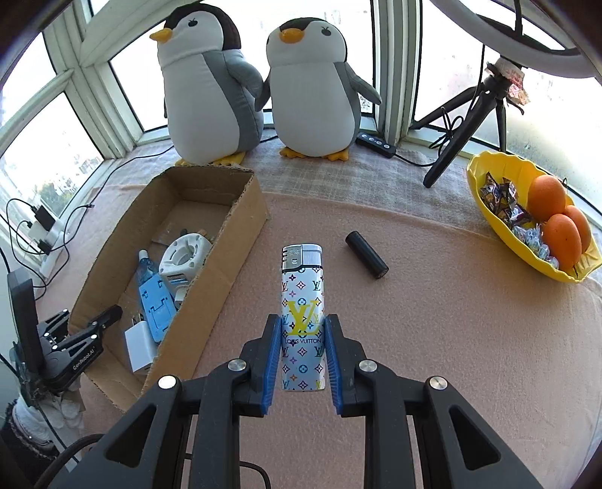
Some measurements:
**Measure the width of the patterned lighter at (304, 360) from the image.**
2.1 centimeters

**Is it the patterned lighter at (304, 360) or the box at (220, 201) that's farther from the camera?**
The box

